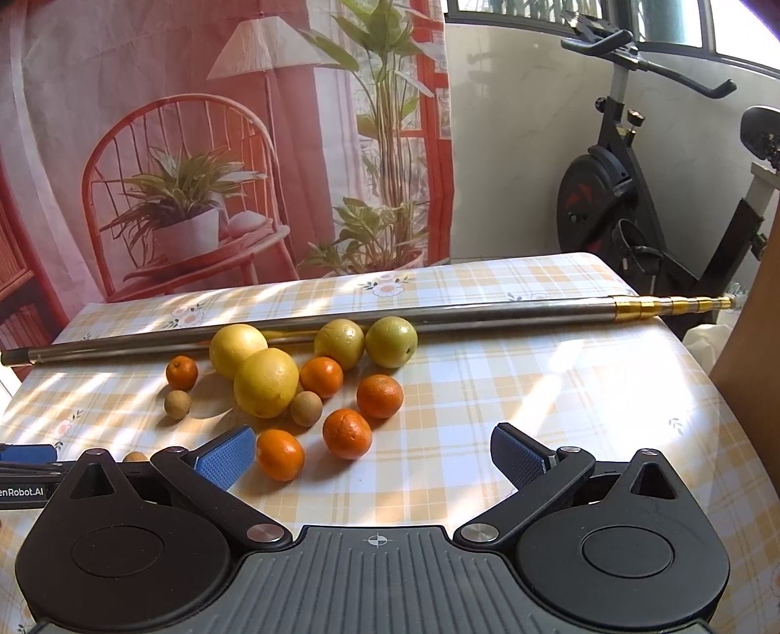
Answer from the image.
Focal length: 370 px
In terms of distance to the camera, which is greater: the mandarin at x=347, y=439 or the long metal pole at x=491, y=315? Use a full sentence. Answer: For the mandarin at x=347, y=439 versus the long metal pole at x=491, y=315, the deeper object is the long metal pole.
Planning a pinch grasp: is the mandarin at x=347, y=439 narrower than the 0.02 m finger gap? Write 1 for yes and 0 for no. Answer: 0
